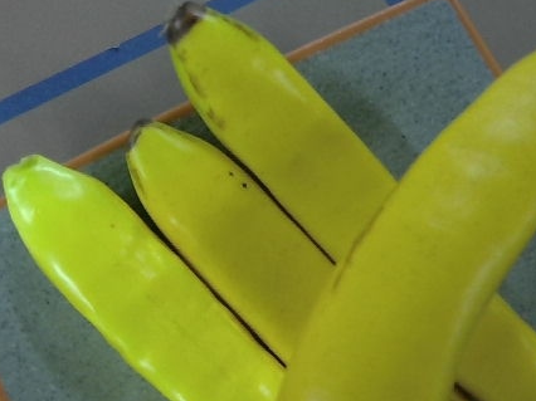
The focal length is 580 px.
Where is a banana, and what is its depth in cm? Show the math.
Location: (369, 377)
Opposite edges: (379, 213), (501, 279)
Size in the image = √((501 − 379)² + (279 − 213)²) = 139 px
True size ≈ 2.9 cm
Depth = focal length × true size ÷ size in the image = 580 × 2.9 ÷ 139 = 12.1 cm
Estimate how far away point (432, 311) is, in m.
0.115
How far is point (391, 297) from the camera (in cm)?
11.6
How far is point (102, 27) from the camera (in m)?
0.276
